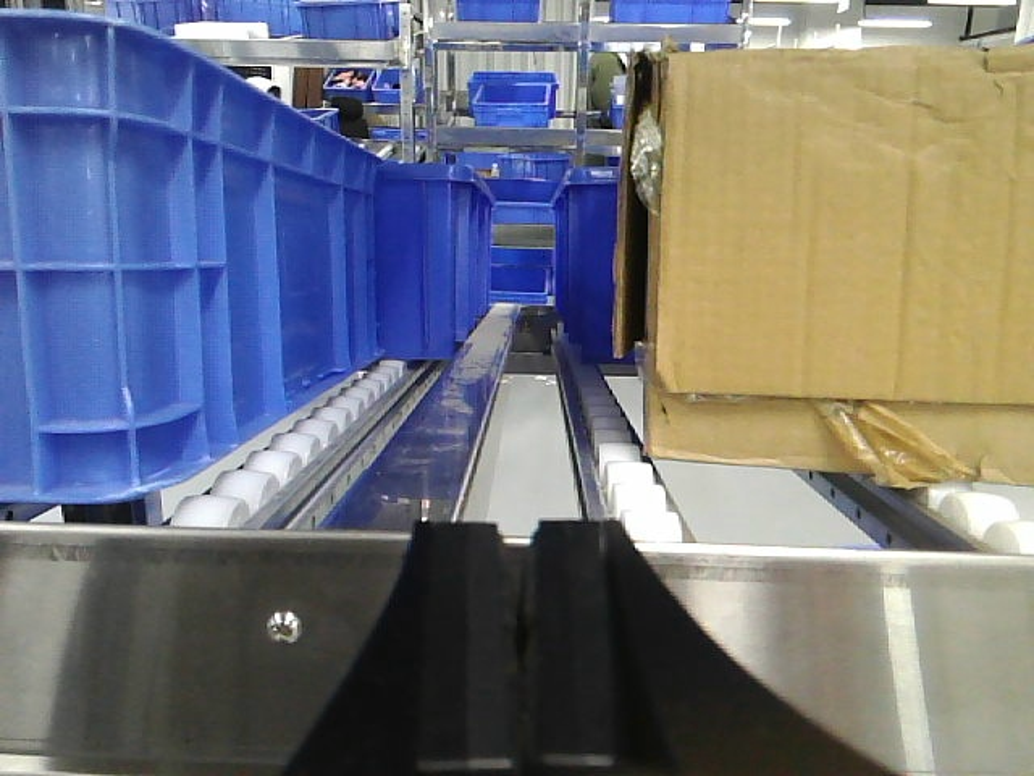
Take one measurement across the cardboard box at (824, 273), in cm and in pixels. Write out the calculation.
Actual size ~ 19.1 cm
Edge pixels: (824, 52), (824, 469)
Size in pixels = 469 - 52 = 417 px
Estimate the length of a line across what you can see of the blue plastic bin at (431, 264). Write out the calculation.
Actual size ~ 17.0 cm
Edge pixels: (429, 357), (435, 165)
Size in pixels = sqrt((435 - 429)**2 + (357 - 165)**2) = 192 px
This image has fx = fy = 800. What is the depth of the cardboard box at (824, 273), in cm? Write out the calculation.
Depth = focal length * actual size / size in pixels = 800 * 19.1 / 417 = 36.6 cm
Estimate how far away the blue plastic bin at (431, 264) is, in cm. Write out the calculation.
Depth = focal length * actual size / size in pixels = 800 * 17.0 / 192 = 70.8 cm
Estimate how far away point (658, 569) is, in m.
0.238
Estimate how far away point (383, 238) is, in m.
0.700
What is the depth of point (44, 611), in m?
0.221
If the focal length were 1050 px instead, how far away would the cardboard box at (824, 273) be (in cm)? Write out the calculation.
Depth = focal length * actual size / size in pixels = 1050 * 19.1 / 417 = 48.1 cm
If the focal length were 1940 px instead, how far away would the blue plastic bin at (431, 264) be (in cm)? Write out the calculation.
Depth = focal length * actual size / size in pixels = 1940 * 17.0 / 192 = 171.8 cm
